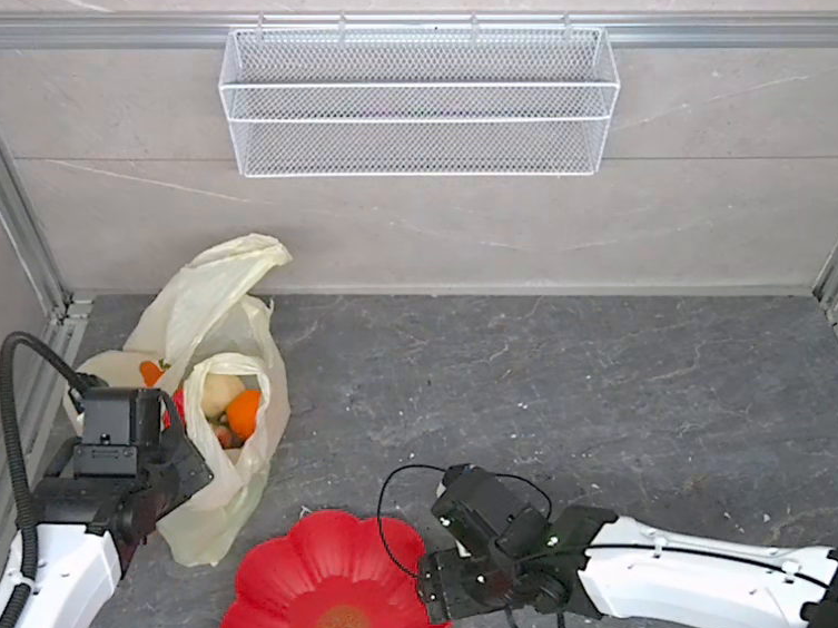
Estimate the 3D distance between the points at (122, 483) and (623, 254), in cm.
85.5
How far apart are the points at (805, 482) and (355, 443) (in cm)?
57.7
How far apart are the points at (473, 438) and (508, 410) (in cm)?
6.7
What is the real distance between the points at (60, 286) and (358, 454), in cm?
55.3
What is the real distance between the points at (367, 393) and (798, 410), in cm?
58.5
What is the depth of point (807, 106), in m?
1.025
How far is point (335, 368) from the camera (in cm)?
114.5
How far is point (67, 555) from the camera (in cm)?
53.9
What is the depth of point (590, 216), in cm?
116.3
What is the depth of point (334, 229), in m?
1.182
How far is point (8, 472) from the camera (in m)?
0.561
